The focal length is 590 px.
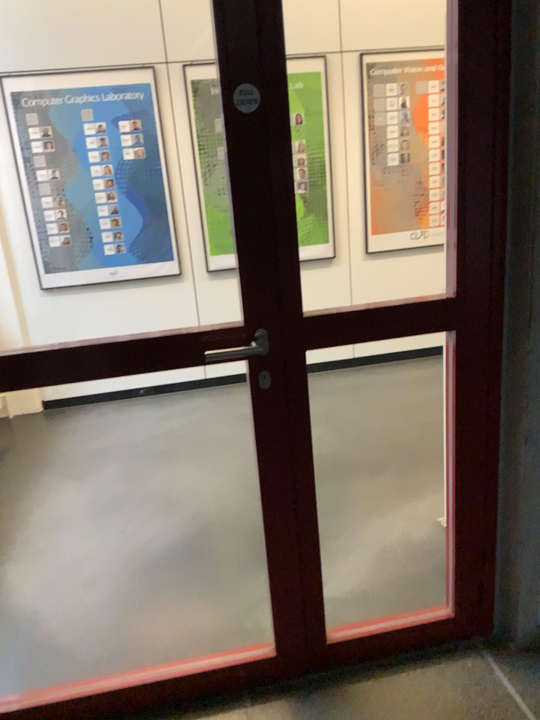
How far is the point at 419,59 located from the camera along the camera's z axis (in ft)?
12.9

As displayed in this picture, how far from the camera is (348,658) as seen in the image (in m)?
1.78

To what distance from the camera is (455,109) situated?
1406mm

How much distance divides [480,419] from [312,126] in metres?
2.87

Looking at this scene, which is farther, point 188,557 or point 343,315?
point 188,557

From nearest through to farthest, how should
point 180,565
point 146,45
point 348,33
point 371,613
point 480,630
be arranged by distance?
point 480,630, point 371,613, point 180,565, point 146,45, point 348,33

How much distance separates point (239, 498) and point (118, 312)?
1.75 m

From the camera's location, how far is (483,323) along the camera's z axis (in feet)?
5.19

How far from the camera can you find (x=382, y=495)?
2.75m

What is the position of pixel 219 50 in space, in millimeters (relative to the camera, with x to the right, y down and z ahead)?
(-107, -652, 1282)

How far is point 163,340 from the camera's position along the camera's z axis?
1.44 m

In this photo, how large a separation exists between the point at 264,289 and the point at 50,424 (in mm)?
2952

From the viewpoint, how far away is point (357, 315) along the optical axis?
4.97ft

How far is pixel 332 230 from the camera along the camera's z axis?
416 centimetres

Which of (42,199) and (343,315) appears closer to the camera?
(343,315)

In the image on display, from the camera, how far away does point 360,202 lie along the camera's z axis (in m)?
4.15

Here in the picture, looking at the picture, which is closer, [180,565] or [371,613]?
[371,613]

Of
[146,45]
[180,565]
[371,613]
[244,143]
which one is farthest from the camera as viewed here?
[146,45]

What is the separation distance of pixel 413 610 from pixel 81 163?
125 inches

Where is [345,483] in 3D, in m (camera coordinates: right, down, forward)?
(0.37, 0.64, 2.88)

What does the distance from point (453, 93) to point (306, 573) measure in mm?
1313

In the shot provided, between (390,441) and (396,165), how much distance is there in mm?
1988

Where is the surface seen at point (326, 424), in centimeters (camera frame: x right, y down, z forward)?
(35, 44, 358)
